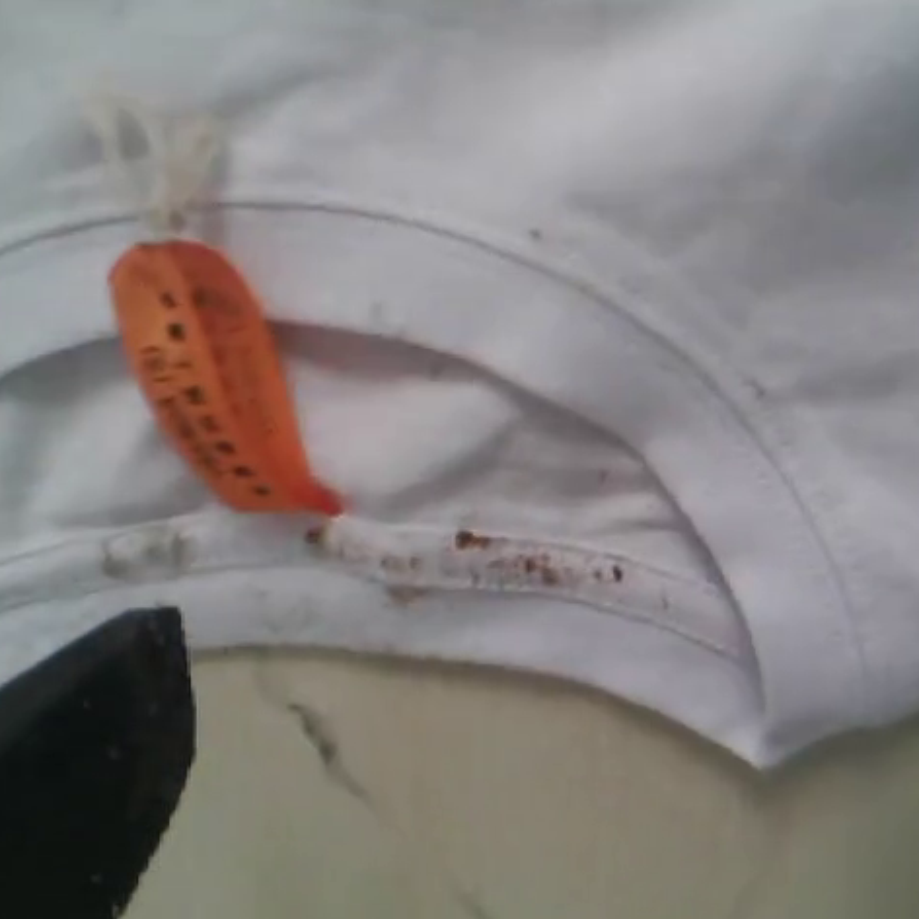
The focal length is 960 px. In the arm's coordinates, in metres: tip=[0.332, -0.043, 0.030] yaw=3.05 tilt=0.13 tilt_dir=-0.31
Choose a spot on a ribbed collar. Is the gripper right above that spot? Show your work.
Ribbed collar: at (588, 368)
Where the gripper would land: (605, 538)
Error right in the image: about -0.003 m
Error up in the image: about 0.029 m
Image right, in the arm's axes = (cos(yaw), sin(yaw)) = (cos(3.05), sin(3.05)) = (-0.996, 0.091)
Image up, in the arm's axes = (-sin(yaw), cos(yaw)) = (-0.091, -0.996)
Move = error right * image right + error up * image up = -0.003 * (-0.996, 0.091) + 0.029 * (-0.091, -0.996) = (0.000, -0.029) m
New position = tip + move = (0.332, -0.043) + (0.000, -0.029) = (0.332, -0.072) m
Distance to move = sqrt(0.000^2 + (-0.029)^2) = 0.029 m
Lined up (within 0.02 m)? 0.029 >= 0.02, so no
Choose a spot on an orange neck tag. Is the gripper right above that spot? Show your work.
Orange neck tag: at (209, 380)
Where the gripper would land: (605, 538)
Error right in the image: about -0.058 m
Error up in the image: about 0.029 m
Image right, in the arm's axes = (cos(yaw), sin(yaw)) = (cos(3.05), sin(3.05)) = (-0.996, 0.091)
Image up, in the arm's axes = (-sin(yaw), cos(yaw)) = (-0.091, -0.996)
Move = error right * image right + error up * image up = -0.058 * (-0.996, 0.091) + 0.029 * (-0.091, -0.996) = (0.055, -0.034) m
New position = tip + move = (0.332, -0.043) + (0.055, -0.034) = (0.387, -0.077) m
Distance to move = sqrt(0.055^2 + (-0.034)^2) = 0.065 m
Lined up (within 0.02 m)? 0.065 >= 0.02, so no
